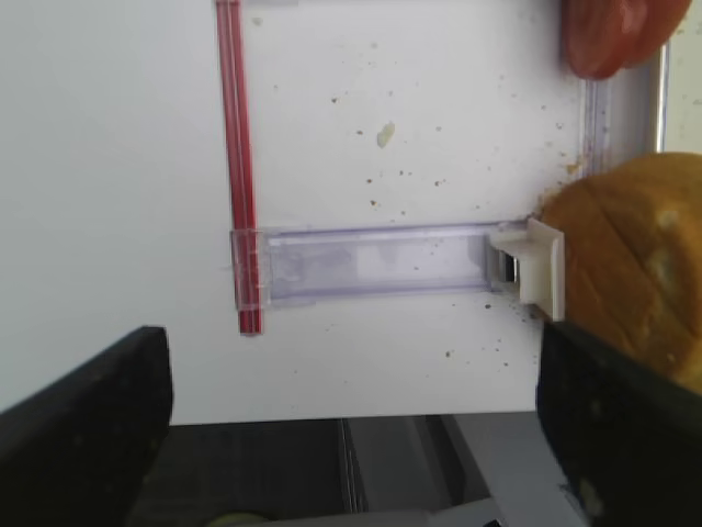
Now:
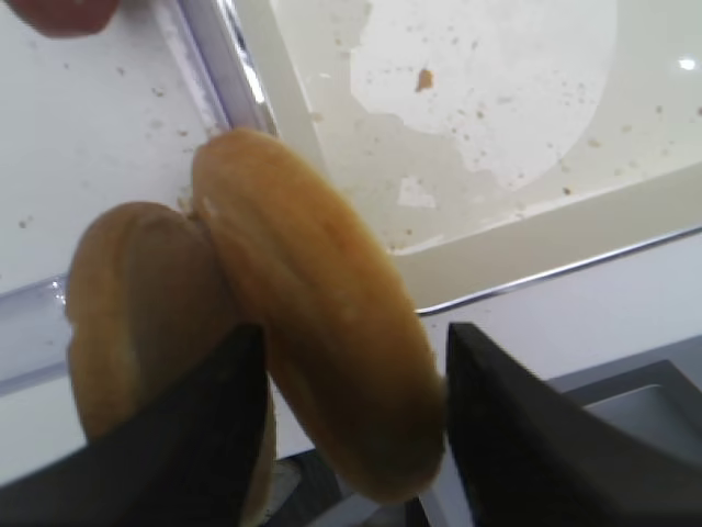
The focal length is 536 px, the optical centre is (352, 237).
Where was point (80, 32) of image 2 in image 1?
[601, 76]
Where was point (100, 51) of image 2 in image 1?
[538, 91]
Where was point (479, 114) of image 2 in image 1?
out of view
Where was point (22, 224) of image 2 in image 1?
[438, 183]
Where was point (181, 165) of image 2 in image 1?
[553, 173]
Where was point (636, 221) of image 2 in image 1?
out of view
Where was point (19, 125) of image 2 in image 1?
[469, 121]
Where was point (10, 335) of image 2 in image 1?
[390, 256]
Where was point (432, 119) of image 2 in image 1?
out of view
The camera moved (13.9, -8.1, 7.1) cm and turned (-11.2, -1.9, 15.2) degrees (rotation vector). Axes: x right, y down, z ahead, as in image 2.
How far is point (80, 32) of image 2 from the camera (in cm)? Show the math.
Same point in image 1: (601, 76)
Lens distortion: small
Without the rotation = (601, 76) rotated by (11.2, 1.9, -15.2) degrees = (577, -121)
Disparity in x = 577 - 80 = 497 px
Pixels from centre = 577 - 352 = 225 px
Depth = (focal length · move right - pixels from centre · move ahead) / disparity = (536 · 13.9 - 225 · 7.1) / 497 = (7450.4 - 1597.5) / 497 = 5852.9 / 497 = 11.8 cm
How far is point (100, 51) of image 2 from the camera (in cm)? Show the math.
Same point in image 1: (538, 91)
Lens distortion: small
Without the rotation = (538, 91) rotated by (11.2, 1.9, -15.2) degrees = (511, -83)
Disparity in x = 511 - 100 = 411 px
Pixels from centre = 511 - 352 = 159 px
Depth = (focal length · move right - pixels from centre · move ahead) / disparity = (536 · 13.9 - 159 · 7.1) / 411 = (7450.4 - 1128.9) / 411 = 6321.5 / 411 = 15.4 cm
